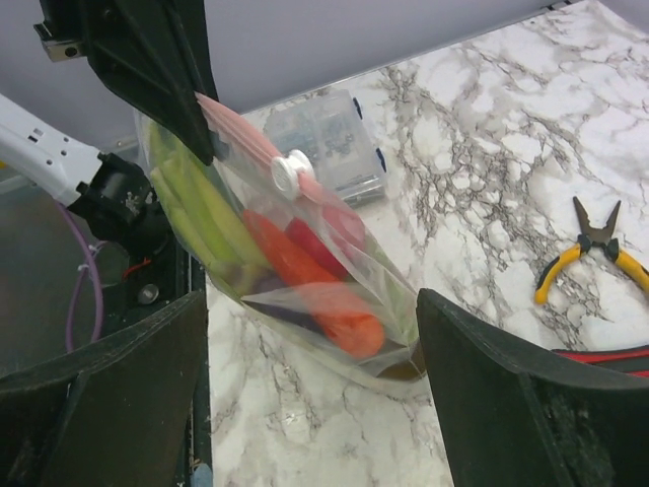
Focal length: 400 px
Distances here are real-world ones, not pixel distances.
I'm wondering how far point (539, 430) is from point (566, 218).
Just about 0.468 m.
Tell me: point (500, 23) or point (213, 326), which is nearer the camera?
point (213, 326)
Point (539, 430) further away than point (400, 407)? (Y/N)
N.
Work out how far point (398, 101) is from the camera's viewpoint.
It's 0.630 m away.
I want to know how far point (293, 324) is from the camera.
About 0.300 m from the camera.
Calculate the distance from point (213, 326) to point (398, 101).
approx 0.437 m
